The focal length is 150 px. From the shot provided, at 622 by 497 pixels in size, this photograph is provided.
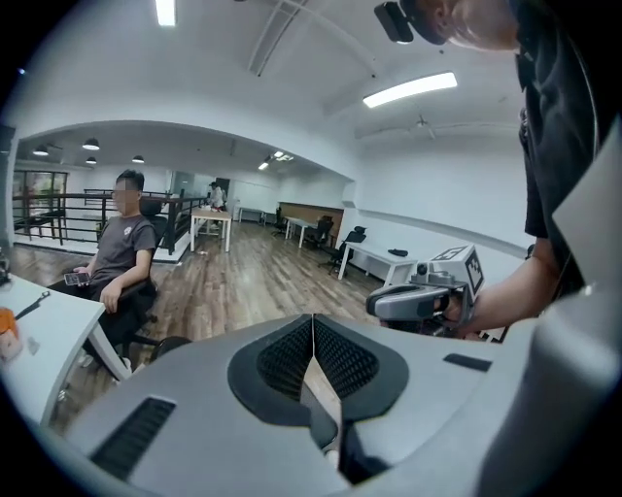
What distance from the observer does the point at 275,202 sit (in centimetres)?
629.5

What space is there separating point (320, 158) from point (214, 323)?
3.110m

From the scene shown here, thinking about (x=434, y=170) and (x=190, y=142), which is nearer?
(x=434, y=170)

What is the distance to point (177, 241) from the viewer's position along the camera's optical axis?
7.709ft

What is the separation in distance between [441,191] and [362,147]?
2194 mm

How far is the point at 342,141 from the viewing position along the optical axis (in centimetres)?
284.2

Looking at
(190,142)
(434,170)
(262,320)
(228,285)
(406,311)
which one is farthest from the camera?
(190,142)

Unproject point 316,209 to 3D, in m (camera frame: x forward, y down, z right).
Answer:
(5.033, -1.262, 0.193)

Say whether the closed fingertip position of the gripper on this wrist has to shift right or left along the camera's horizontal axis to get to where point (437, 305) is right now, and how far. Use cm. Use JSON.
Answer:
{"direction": "right", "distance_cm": 14.8}

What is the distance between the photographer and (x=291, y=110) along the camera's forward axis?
6.907 feet

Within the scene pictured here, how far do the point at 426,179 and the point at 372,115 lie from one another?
1.618m

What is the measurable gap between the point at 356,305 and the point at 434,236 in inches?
73.35

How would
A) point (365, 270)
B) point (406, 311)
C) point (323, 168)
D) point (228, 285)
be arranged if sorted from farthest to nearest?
point (365, 270) > point (323, 168) > point (228, 285) > point (406, 311)

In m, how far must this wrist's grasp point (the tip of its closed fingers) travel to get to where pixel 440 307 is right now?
0.159

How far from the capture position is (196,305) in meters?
1.251

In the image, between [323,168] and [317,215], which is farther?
[317,215]

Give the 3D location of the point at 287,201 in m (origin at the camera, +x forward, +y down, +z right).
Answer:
(6.401, -1.976, -1.064)

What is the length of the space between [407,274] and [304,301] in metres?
2.080

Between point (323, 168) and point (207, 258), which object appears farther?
point (323, 168)

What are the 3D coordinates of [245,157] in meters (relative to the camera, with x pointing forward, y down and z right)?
(5.171, -3.576, -2.666)

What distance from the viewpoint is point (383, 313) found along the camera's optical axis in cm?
14.4

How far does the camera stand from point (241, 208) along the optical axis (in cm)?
592.6

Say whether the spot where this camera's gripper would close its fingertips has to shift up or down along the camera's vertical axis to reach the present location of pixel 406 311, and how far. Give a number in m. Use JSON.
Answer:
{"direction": "down", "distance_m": 0.021}

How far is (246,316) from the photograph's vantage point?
1339mm

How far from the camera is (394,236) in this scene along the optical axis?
279.9 cm

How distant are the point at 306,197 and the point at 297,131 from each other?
10.277 ft

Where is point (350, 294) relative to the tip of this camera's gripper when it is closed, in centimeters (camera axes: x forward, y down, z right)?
(215.5, 75.4, 63.4)
